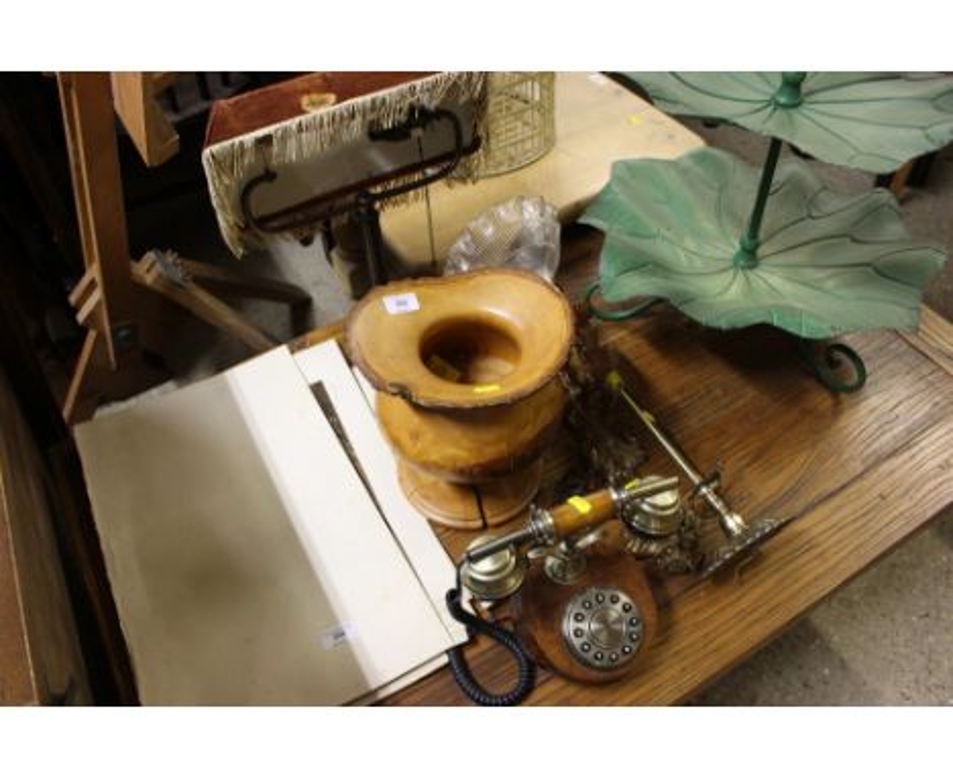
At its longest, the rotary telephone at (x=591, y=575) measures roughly 0.3 m.
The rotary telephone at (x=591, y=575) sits 1.2 m from the camera.
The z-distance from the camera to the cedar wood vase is 1.2 m.
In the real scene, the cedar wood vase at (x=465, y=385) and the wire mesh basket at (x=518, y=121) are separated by 0.7 m, point to point.
